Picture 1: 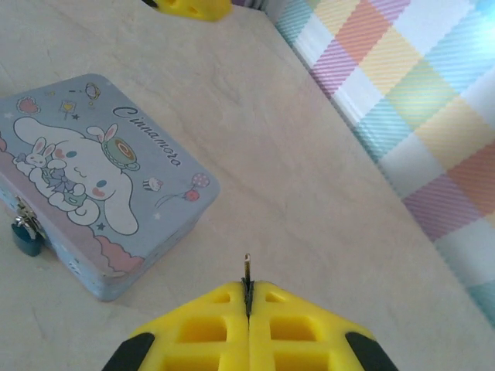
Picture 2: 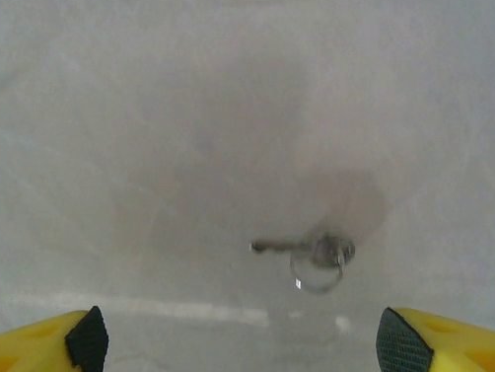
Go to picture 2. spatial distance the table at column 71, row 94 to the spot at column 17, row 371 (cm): 7.4
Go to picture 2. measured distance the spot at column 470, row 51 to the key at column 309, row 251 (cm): 7.1
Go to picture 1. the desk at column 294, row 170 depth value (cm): 46.1
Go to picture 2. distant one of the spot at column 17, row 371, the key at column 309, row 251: key at column 309, row 251
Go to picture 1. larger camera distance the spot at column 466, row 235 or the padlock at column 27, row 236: spot at column 466, row 235
